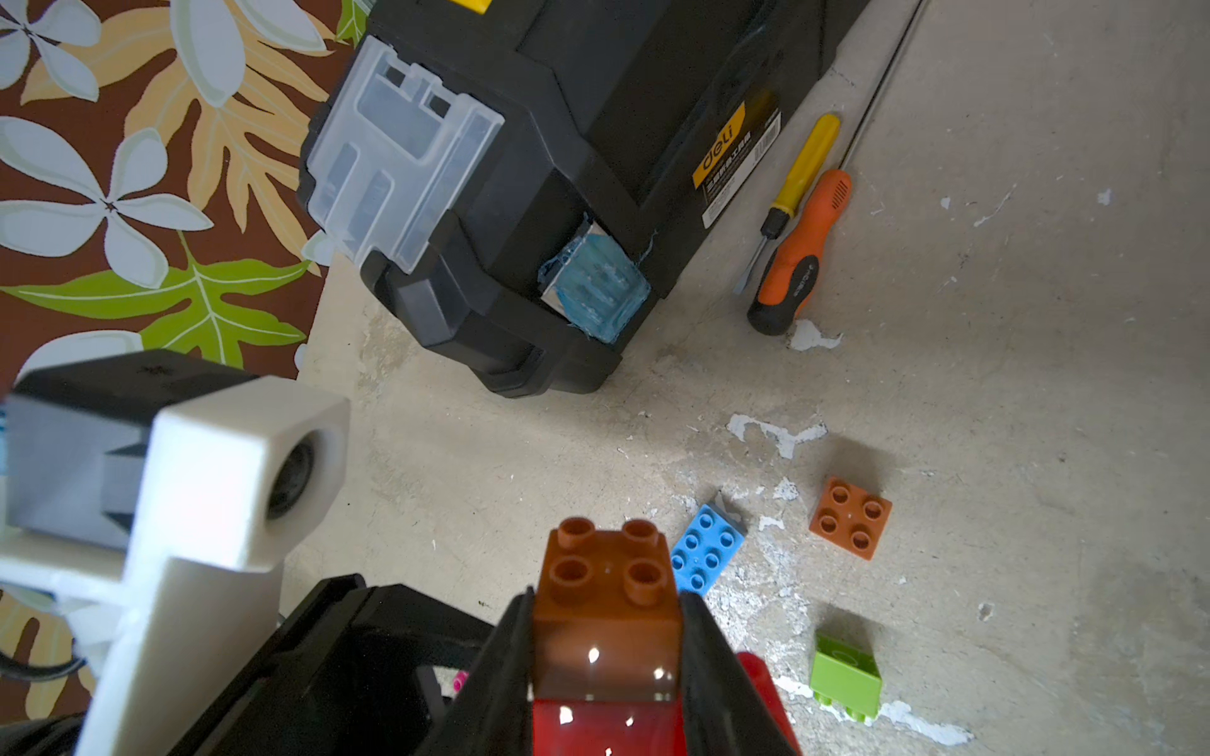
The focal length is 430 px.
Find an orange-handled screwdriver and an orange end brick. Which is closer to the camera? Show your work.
Orange-handled screwdriver: pixel (791, 274), depth ≈ 26.9 cm
Orange end brick: pixel (607, 610), depth ≈ 8.7 cm
Comparison: 8.7 < 26.9
Closer to the camera: orange end brick
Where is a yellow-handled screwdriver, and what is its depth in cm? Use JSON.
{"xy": [800, 177], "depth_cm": 29.3}
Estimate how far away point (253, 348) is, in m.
0.526
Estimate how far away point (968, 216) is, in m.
0.263
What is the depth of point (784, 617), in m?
0.269
